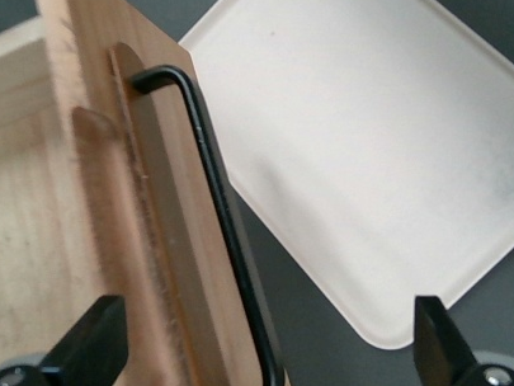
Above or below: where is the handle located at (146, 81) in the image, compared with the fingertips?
The handle located at (146, 81) appears above the fingertips in the image.
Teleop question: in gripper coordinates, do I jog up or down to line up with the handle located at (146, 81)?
Move the gripper up.
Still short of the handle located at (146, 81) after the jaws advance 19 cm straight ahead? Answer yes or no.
No
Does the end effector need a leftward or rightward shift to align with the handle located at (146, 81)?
From what I can see, left.
